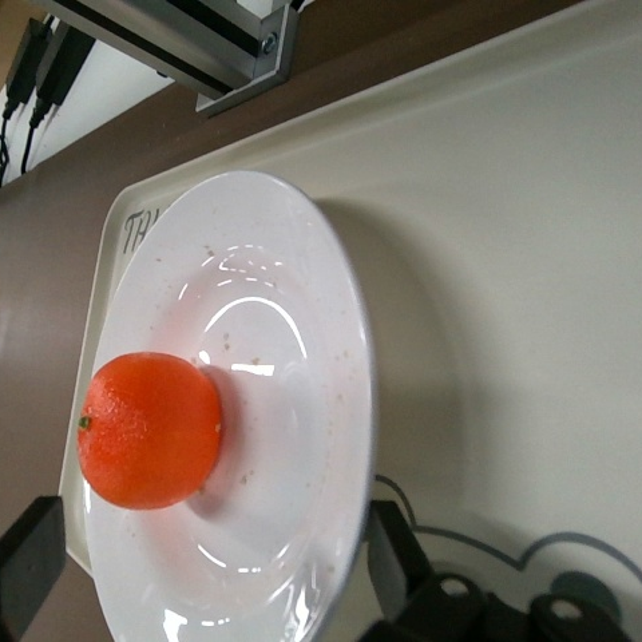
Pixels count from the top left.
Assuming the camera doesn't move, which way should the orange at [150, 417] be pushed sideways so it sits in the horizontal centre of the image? right
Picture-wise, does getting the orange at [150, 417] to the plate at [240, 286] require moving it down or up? up
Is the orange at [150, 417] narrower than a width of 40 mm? no
